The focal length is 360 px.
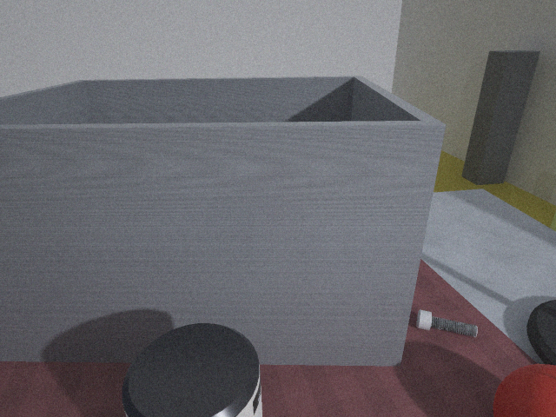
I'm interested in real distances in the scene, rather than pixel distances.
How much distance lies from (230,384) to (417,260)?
168mm

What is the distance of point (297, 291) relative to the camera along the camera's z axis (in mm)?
292

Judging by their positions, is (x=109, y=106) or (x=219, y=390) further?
(x=109, y=106)

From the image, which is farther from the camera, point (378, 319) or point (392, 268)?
point (378, 319)

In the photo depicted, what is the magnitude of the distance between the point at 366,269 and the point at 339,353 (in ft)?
0.303

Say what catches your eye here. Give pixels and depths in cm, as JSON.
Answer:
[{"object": "bolt", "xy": [444, 325], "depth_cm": 35.5}]

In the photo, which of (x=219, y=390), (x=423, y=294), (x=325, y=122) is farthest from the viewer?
(x=423, y=294)

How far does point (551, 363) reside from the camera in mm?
313

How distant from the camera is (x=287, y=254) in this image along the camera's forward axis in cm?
27.7

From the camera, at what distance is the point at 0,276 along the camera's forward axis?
0.965 feet

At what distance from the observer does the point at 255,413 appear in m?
0.195

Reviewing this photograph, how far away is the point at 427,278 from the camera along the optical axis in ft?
1.448

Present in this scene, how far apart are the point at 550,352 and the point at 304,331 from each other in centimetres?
22.0

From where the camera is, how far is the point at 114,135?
239 mm

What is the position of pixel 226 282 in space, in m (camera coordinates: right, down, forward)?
(-0.042, 0.060, 0.290)

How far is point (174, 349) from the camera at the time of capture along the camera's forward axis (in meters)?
0.208

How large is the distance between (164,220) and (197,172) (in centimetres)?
4.8

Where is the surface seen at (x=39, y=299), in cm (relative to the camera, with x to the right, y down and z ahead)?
(-20.2, 7.7, 30.3)
